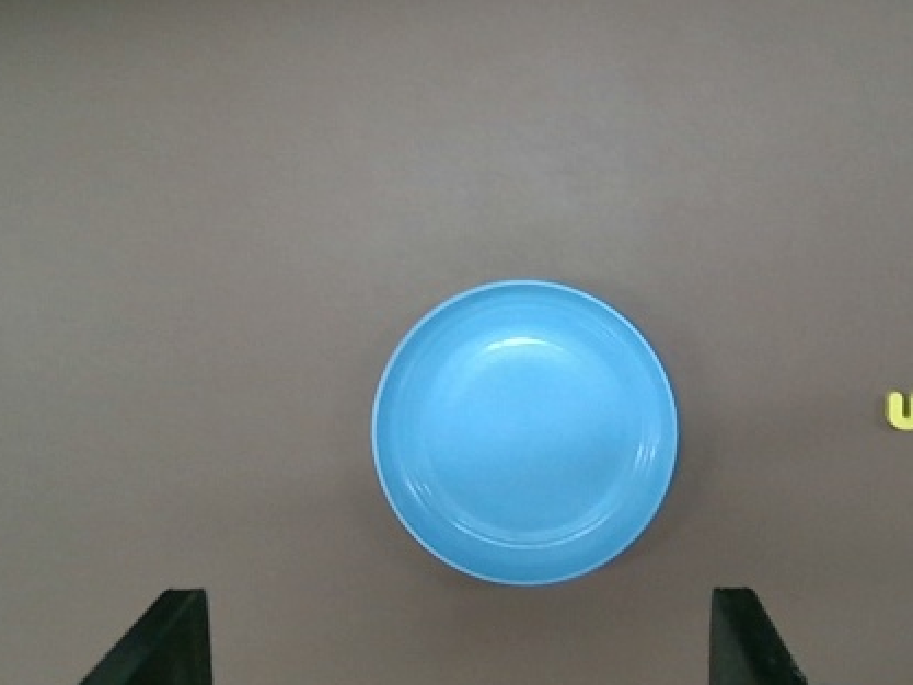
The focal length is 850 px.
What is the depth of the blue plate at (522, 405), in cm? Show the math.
Actual size ≈ 19.9 cm
Opposite edges: (524, 281), (524, 583)
Size in pixels = 583 - 281 = 302 px
Depth = focal length × actual size / size in pixels = 850 × 19.9 / 302 = 56.0 cm
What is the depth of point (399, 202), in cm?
57.8
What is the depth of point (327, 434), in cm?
57.9
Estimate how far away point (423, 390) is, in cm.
56.6
